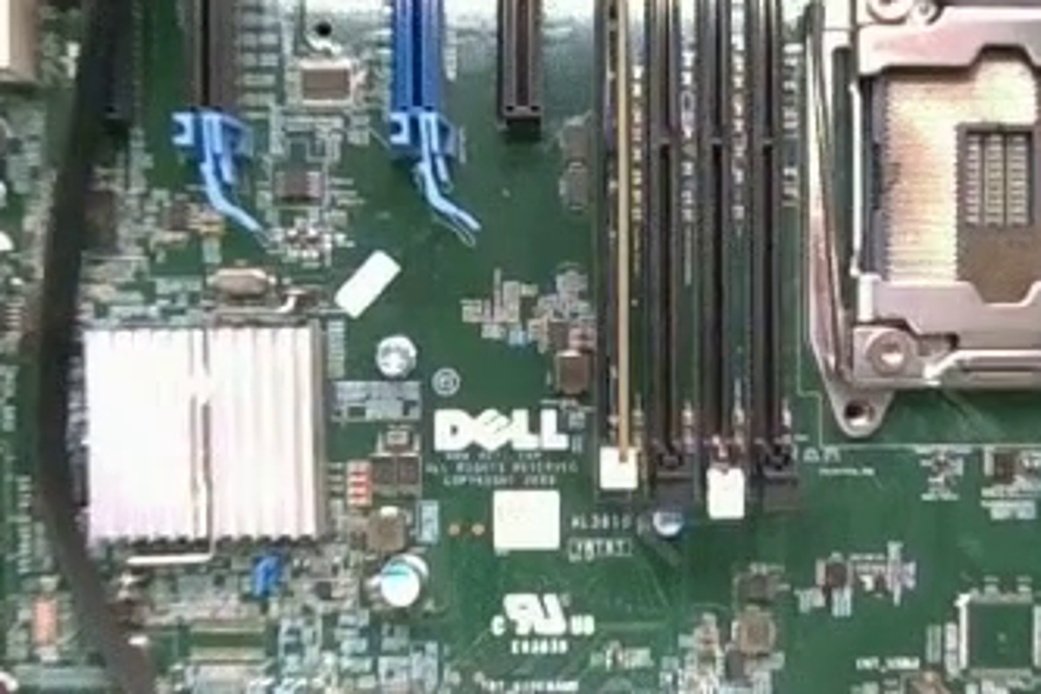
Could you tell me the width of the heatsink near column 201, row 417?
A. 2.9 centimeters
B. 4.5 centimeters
B
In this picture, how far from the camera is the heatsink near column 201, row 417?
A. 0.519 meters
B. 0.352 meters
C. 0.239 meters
C
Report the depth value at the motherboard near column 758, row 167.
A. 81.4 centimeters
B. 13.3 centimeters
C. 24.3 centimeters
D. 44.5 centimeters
C
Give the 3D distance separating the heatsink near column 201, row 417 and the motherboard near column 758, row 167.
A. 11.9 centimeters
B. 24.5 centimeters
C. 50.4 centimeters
A
